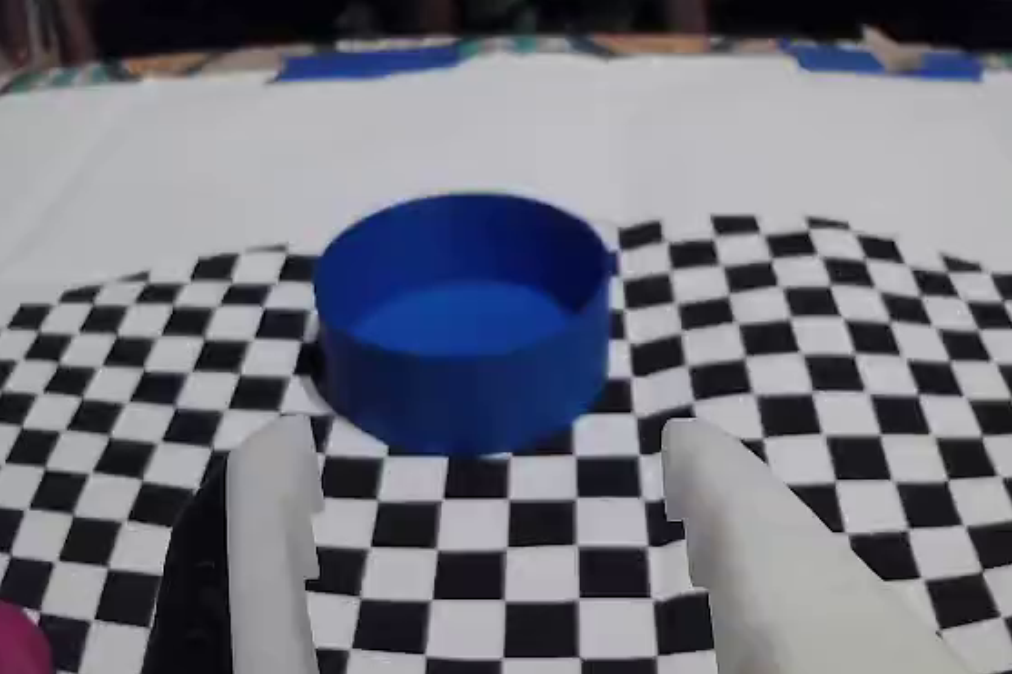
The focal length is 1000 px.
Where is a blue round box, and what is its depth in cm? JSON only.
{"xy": [464, 302], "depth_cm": 38.1}
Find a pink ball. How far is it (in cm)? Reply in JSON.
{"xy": [0, 653], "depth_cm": 19.5}
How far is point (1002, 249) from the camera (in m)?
0.41
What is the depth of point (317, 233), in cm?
42.2
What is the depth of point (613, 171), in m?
0.47
